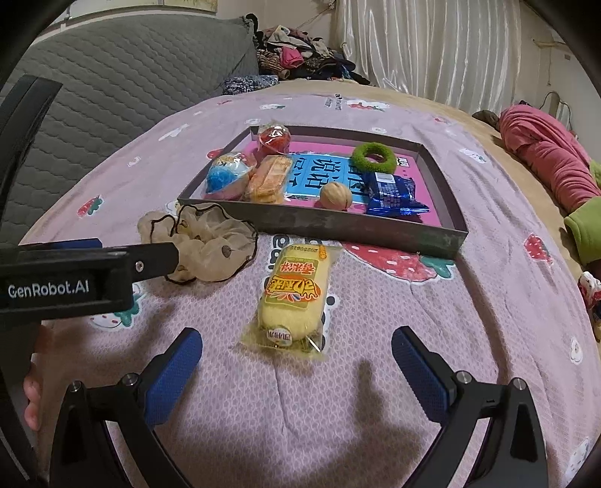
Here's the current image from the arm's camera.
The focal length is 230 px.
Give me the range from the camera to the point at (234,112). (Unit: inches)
20.1 in

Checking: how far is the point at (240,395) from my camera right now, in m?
0.118 m

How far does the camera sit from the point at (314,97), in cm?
63.1 cm

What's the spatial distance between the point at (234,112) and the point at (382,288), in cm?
59.8 cm

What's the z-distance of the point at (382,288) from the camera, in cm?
17.2 cm

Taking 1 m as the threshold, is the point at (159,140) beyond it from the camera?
no

